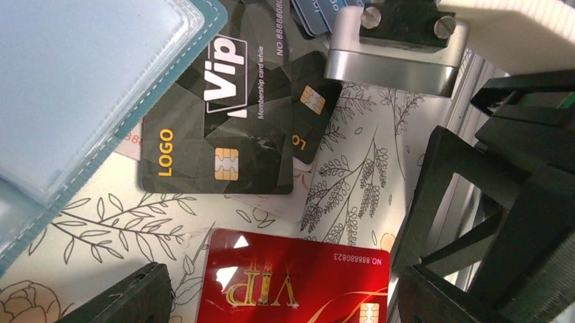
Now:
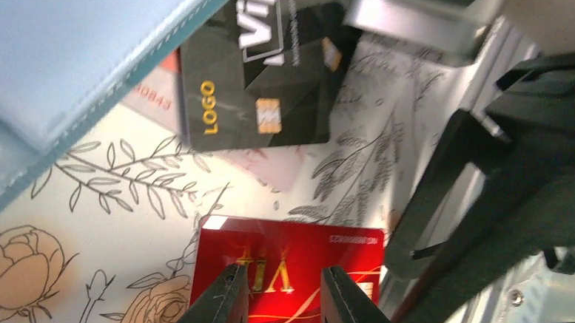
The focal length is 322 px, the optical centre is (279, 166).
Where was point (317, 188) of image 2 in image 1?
[303, 220]
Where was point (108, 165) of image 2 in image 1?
[98, 218]
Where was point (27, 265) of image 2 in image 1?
[26, 318]
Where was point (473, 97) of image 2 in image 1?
[456, 115]
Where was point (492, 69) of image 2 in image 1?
[473, 86]
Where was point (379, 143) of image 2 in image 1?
[362, 169]
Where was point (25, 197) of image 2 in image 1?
[25, 253]
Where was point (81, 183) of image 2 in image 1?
[73, 237]
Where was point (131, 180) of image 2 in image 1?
[120, 230]
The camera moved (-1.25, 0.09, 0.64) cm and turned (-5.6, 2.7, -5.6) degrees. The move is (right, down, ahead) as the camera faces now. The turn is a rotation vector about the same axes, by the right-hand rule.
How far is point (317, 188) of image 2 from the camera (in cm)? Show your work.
In image 1: (303, 220)
Lens distortion: small
Corrected for the turn = (303, 220) rotated by (5.6, -2.7, 5.6) degrees = (284, 189)
Shift in x = 284 - 317 = -33 px
Pixels from centre = 284 - 279 = 5 px
Depth = (focal length * move right - pixels from centre * move ahead) / shift = (322 * (-1.25) - 5 * 0.64) / (-33) = (-402.5 - 3.2) / (-33) = -405.7 / (-33) = 12.3 cm
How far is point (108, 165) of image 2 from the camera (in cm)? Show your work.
In image 1: (98, 218)
Lens distortion: small
Corrected for the turn = (98, 218) rotated by (5.6, -2.7, 5.6) degrees = (76, 168)
Shift in x = 76 - 108 = -32 px
Pixels from centre = 76 - 279 = -203 px
Depth = (focal length * move right - pixels from centre * move ahead) / shift = (322 * (-1.25) - (-203) * 0.64) / (-32) = (-402.5 - (-129.92)) / (-32) = -272.58 / (-32) = 8.5 cm
